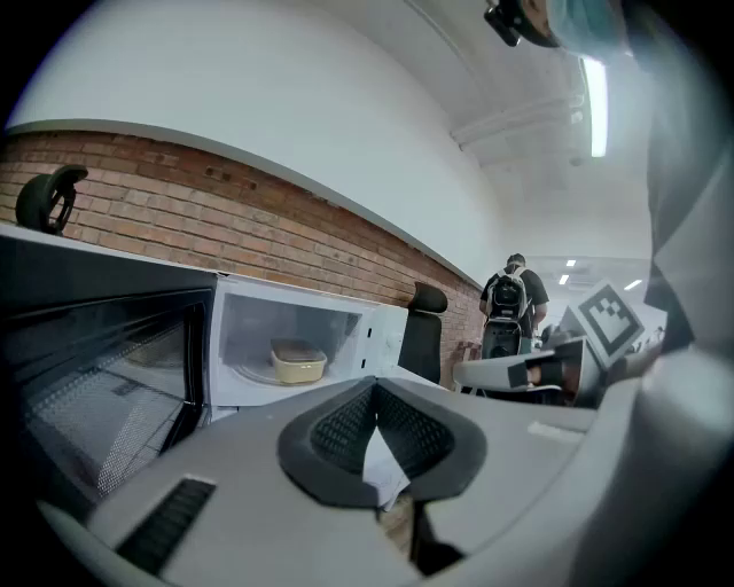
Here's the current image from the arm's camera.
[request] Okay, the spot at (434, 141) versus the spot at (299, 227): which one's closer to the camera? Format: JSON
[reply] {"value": "spot at (299, 227)"}
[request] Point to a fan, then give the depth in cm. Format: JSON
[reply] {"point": null, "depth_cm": null}
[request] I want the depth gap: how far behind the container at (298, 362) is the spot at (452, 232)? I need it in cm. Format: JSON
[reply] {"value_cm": 94.5}
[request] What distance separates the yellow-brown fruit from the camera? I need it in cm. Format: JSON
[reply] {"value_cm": null}
